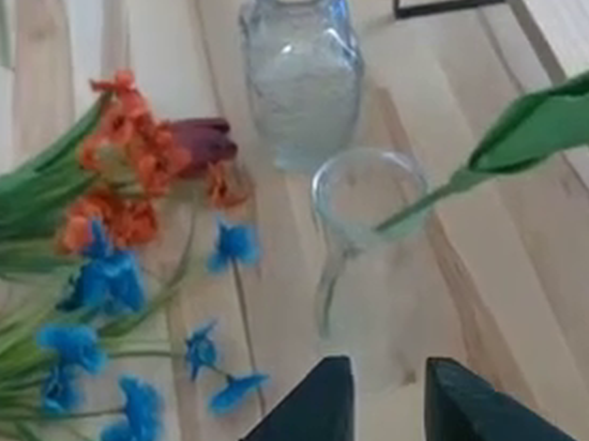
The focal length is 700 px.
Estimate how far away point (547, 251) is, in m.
0.42
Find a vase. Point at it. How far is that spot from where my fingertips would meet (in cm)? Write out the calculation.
Where the fingertips would meet: at (403, 393), depth ≈ 10.9 cm
Vase: at (305, 65), depth ≈ 37.8 cm
Forward = object depth - fingertip depth = 37.8 - 10.9 = 26.9 cm
Right of the fingertips ≈ -2.7 cm
Down from the fingertips ≈ -13.2 cm
Straight-line distance = √(forward² + right² + down²) = √(26.9² + (-2.7)² + (-13.2)²) = 30.1 cm
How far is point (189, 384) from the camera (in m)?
0.38
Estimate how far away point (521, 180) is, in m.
0.45
